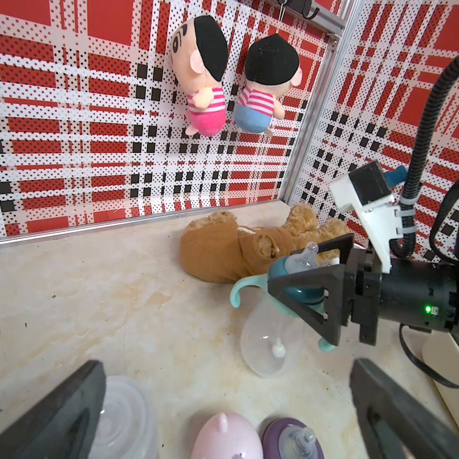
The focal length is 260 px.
Does the brown plush toy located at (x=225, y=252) lie closer than 20 inches to the tips of the claw? Yes or no?
Answer: yes
